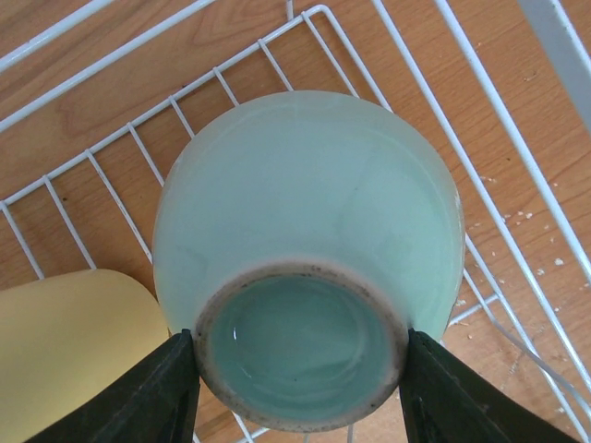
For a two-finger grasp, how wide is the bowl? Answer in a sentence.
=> From the image, the width of the bowl is estimated at 3.4 inches.
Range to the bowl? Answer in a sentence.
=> In this image, the depth of the bowl is roughly 3.7 inches.
